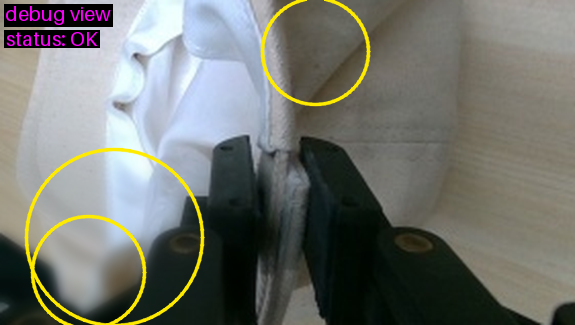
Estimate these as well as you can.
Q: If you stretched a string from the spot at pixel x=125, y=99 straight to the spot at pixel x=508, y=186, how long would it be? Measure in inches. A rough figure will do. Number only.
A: 7
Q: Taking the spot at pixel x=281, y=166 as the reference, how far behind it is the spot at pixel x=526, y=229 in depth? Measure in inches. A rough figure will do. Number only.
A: 3
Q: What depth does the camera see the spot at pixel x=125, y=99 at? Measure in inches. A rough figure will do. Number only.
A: 9
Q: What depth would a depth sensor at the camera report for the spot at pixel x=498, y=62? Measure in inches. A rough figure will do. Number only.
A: 7
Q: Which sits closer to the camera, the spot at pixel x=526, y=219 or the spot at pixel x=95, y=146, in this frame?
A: spot at pixel x=526, y=219
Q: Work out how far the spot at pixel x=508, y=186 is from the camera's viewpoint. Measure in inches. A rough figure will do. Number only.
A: 7
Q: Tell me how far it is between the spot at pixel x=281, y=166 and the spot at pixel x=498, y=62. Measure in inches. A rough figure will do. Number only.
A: 5
